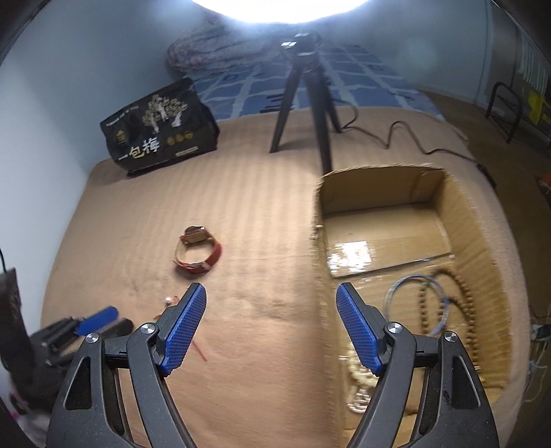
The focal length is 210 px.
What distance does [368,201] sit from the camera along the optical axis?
0.23m

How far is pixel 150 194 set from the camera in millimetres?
346

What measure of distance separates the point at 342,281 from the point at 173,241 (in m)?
0.23

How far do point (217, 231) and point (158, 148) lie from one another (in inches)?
9.15

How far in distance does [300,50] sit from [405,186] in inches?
7.82

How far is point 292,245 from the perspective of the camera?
237 millimetres

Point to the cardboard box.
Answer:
(386, 221)

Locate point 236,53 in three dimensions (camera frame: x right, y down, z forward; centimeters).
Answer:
(-15.5, -78.3, 69.6)

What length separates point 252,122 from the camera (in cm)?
39.6

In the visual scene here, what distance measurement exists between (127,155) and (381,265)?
1.562ft

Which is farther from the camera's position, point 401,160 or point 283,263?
point 401,160

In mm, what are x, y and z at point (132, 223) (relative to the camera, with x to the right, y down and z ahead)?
(-244, -9, 315)

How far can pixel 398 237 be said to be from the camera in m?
0.21

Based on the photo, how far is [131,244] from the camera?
0.954 feet

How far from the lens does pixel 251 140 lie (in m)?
0.36

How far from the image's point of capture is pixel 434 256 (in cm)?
18.3

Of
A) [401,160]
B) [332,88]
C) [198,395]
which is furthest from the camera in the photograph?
[332,88]

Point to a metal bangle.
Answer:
(415,303)

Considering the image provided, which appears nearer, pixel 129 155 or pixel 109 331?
pixel 109 331
